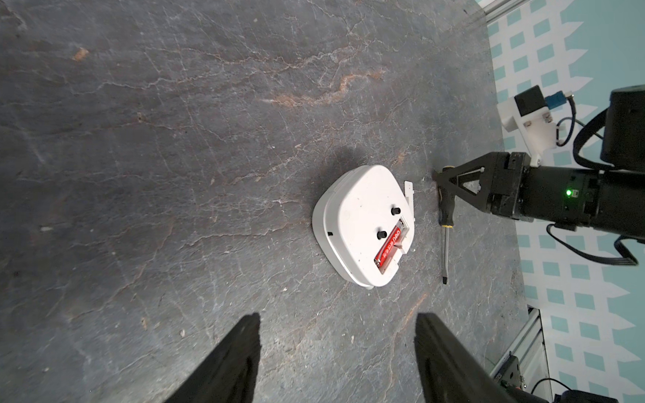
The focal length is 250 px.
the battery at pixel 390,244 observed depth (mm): 227
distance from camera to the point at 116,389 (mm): 141
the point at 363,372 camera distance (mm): 242
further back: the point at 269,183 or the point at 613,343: point at 613,343
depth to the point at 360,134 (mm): 269
